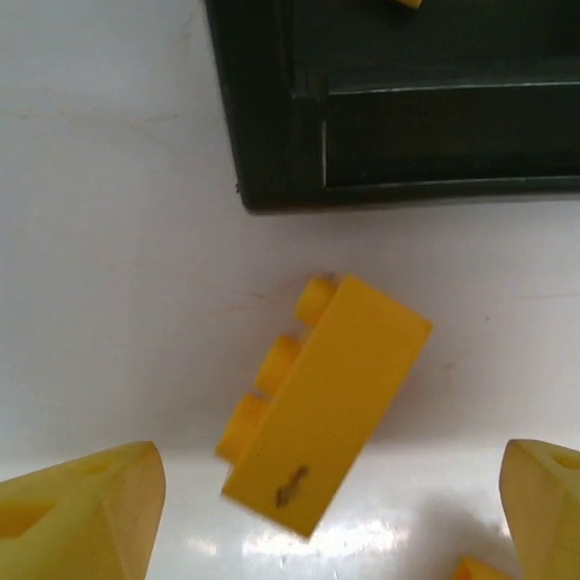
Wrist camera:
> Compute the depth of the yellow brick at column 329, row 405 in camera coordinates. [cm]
Around 8.7 centimeters.
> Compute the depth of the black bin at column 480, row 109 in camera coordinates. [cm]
Around 7.7 centimeters.
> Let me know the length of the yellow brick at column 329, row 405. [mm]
46 millimeters.
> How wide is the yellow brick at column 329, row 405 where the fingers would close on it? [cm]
Maybe 2.5 centimeters.
